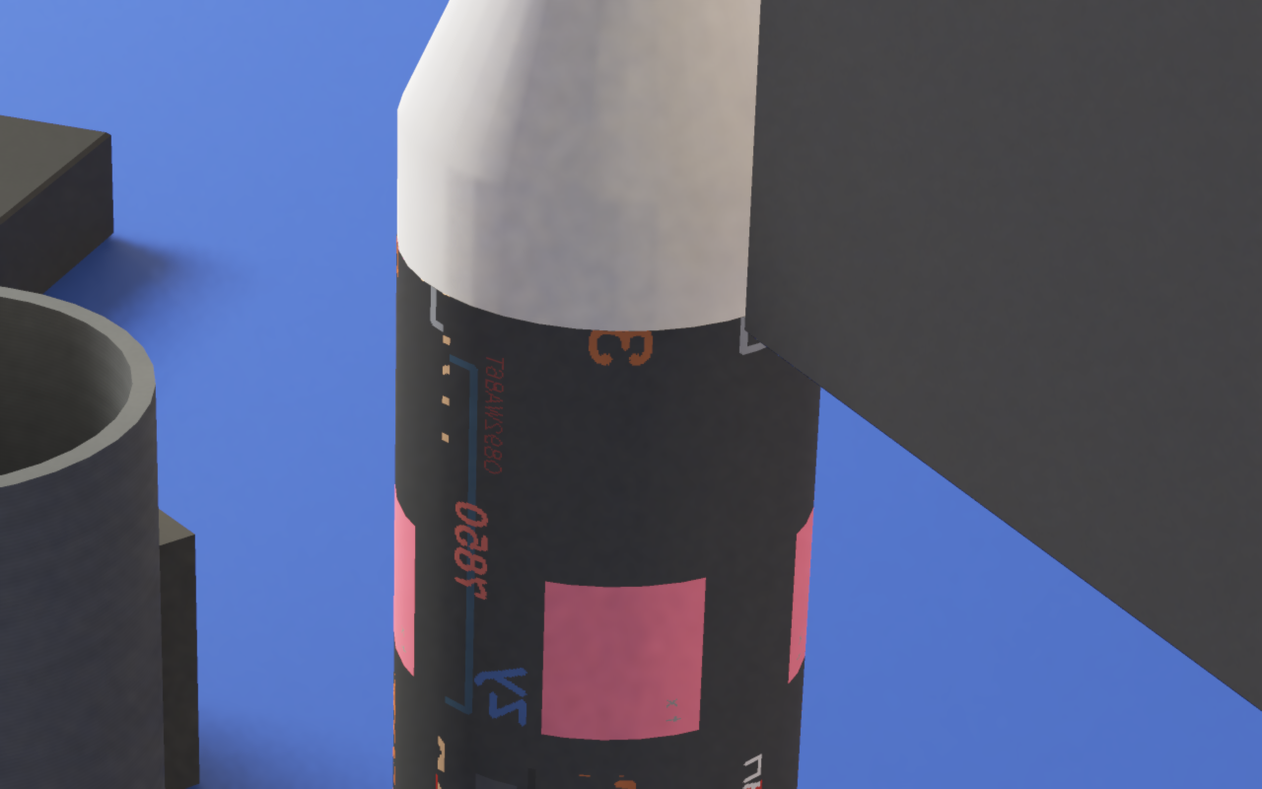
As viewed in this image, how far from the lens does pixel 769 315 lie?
50.0cm

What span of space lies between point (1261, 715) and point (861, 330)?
0.199 metres

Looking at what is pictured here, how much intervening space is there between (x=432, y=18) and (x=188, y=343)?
0.187 metres

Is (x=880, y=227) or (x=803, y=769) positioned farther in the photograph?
(x=803, y=769)

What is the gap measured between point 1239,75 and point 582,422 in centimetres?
14.2

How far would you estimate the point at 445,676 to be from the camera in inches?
21.70

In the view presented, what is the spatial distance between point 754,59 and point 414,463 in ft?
0.247

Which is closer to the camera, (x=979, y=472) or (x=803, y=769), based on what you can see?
(x=979, y=472)

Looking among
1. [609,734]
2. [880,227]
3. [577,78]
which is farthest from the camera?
[609,734]

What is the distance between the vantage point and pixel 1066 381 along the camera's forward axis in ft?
1.457

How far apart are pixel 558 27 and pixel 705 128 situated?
0.075ft

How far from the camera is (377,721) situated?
64.4cm

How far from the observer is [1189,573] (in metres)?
0.430

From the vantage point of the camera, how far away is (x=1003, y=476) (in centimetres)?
45.9

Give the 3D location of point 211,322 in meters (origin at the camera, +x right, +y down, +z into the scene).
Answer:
(-0.082, -0.014, 0.779)

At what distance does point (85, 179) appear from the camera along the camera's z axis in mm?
797

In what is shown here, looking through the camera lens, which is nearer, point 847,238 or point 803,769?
point 847,238

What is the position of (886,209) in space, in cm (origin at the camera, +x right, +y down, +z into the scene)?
(3.0, -2.2, 47.0)

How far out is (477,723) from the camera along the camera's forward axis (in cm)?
55.0

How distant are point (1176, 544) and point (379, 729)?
0.774 ft

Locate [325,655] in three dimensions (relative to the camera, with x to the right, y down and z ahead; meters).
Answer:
(-0.051, 0.044, 0.663)

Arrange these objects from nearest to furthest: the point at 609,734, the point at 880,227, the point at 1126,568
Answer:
the point at 1126,568, the point at 880,227, the point at 609,734

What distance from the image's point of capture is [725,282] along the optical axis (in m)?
0.519
